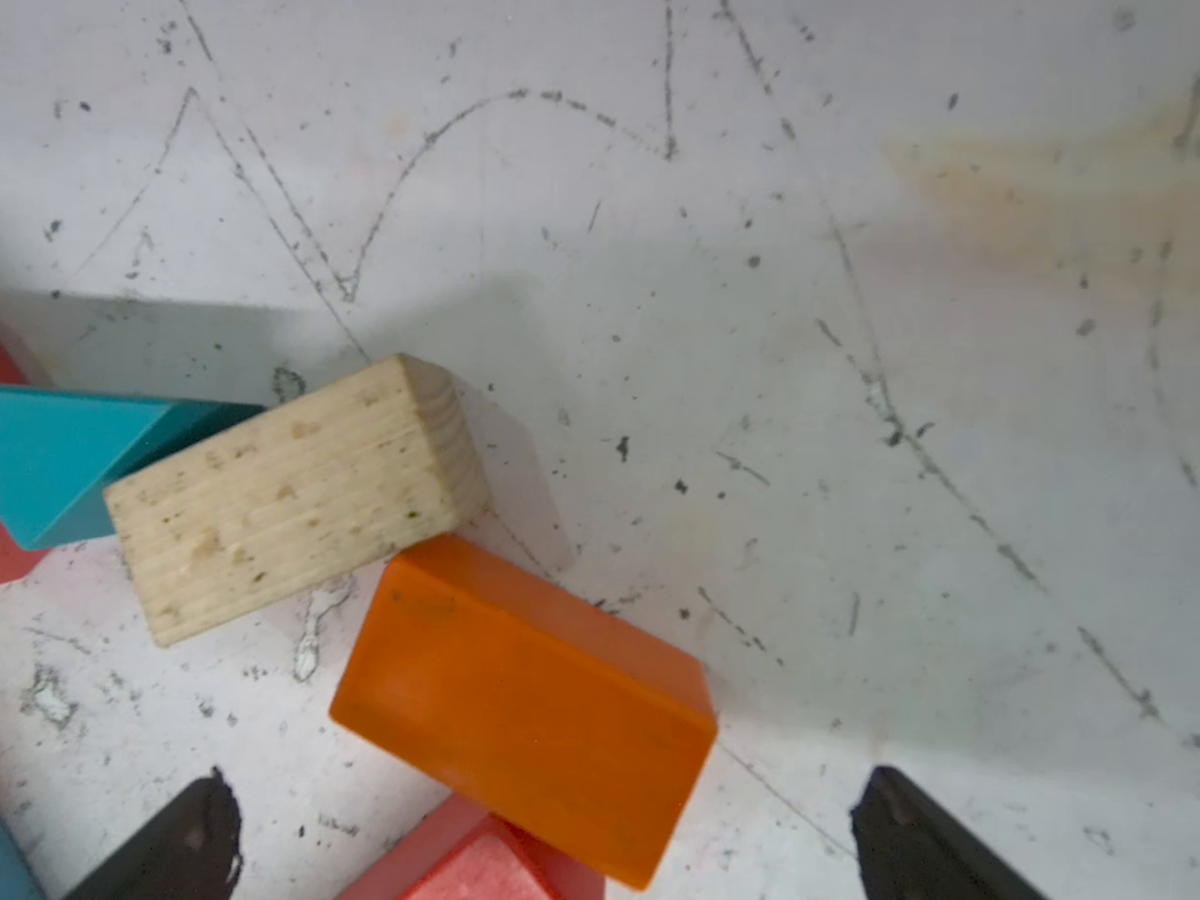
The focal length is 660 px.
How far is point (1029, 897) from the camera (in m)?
0.069
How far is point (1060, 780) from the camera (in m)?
0.125
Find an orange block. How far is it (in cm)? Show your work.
Location: (523, 697)
Edges: (366, 621), (692, 787)
Apparent size = √((692 − 366)² + (787 − 621)²) = 366 px
Actual size ≈ 5.9 cm
Depth = focal length × actual size ÷ apparent size = 660 × 5.9 ÷ 366 = 10.6 cm
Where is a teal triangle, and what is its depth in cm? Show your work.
Location: (37, 445)
Edges: (70, 541), (82, 393)
Apparent size = √((82 − 70)² + (541 − 393)²) = 148 px
Actual size ≈ 2.7 cm
Depth = focal length × actual size ÷ apparent size = 660 × 2.7 ÷ 148 = 12.0 cm
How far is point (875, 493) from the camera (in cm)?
12.8
